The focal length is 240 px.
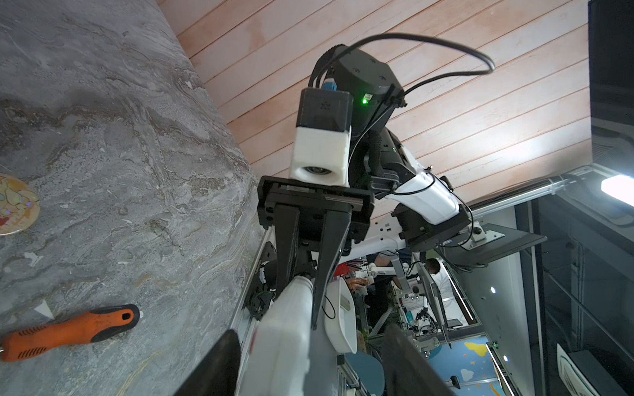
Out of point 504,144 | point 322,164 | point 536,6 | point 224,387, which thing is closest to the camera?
point 224,387

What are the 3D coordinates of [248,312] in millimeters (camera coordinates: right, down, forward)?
(-142, 222, 498)

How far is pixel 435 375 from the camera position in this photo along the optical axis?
0.223 ft

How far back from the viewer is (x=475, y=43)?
64.6 cm

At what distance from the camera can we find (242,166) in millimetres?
684

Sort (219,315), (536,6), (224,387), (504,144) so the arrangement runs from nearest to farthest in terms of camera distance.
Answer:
1. (224,387)
2. (219,315)
3. (536,6)
4. (504,144)

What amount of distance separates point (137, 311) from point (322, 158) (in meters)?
0.286

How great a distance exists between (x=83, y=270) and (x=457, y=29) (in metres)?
0.866

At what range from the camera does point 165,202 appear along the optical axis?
15.63 inches

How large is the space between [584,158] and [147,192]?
1.149 m

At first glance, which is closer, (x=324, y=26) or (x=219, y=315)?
(x=219, y=315)

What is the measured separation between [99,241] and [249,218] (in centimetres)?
34.9

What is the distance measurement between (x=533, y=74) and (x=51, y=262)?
1.026 meters

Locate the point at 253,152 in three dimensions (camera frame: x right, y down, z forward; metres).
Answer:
(-0.212, -0.140, 0.795)

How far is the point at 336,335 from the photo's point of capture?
0.804 m

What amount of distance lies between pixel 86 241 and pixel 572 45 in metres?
1.070

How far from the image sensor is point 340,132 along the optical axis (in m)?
0.137

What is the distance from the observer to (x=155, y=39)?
0.517 metres

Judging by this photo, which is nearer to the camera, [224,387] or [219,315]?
[224,387]

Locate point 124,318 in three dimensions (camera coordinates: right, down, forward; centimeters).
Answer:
(-21.5, 12.5, 26.2)

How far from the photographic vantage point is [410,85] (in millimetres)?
697

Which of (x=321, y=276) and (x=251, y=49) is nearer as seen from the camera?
(x=321, y=276)

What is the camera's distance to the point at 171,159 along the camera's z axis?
0.440m
